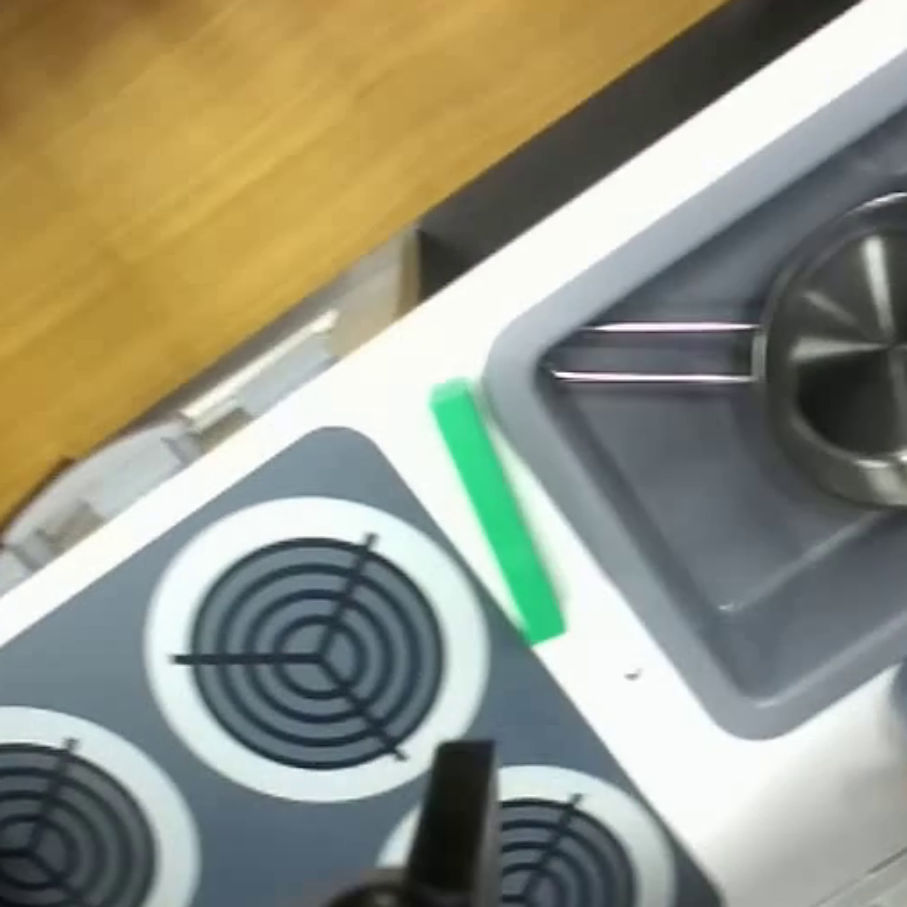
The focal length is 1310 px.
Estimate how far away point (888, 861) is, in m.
0.528
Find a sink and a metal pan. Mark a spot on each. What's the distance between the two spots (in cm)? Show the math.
Sink: at (704, 571), depth ≈ 53.3 cm
Metal pan: at (904, 351), depth ≈ 50.6 cm
Offset in the image plane ≈ 11.3 cm
Depth offset = 53.3 − 50.6 = 2.7 cm
Total distance = √(offset in the image plane² + depth offset²) = √(11.3² + 2.7²) = 11.6 cm
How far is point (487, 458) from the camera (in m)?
0.432
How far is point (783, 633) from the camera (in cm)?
51.7
